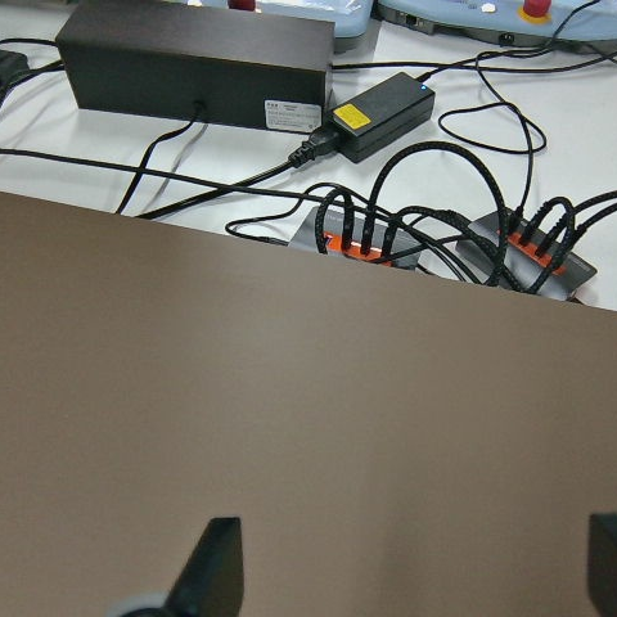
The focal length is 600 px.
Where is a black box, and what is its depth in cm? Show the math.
Pixel: (139, 57)
Edges: (60, 47), (329, 77)
Apparent size = √((329 − 60)² + (77 − 47)²) = 271 px
True size ≈ 21.6 cm
Distance = focal length × true size ÷ apparent size = 600 × 21.6 ÷ 271 = 47.8 cm
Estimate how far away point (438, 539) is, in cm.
27.8
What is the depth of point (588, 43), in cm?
64.5
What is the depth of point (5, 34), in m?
0.58
